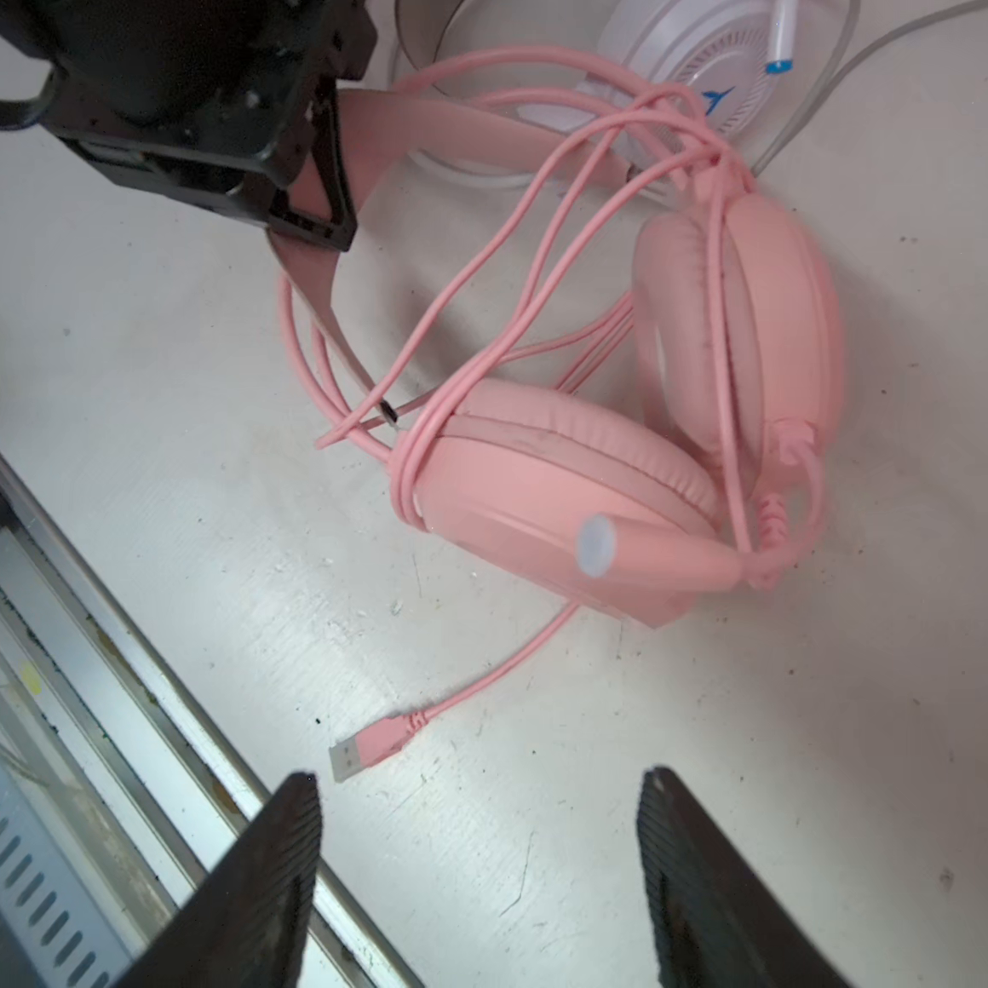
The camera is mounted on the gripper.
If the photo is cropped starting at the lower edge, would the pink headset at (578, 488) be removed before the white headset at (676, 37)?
Yes
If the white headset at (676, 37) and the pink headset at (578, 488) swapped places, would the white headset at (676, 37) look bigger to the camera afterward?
Yes
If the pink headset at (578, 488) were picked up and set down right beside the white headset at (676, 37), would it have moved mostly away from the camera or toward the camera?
Away from the camera
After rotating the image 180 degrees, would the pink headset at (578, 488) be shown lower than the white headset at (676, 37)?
No
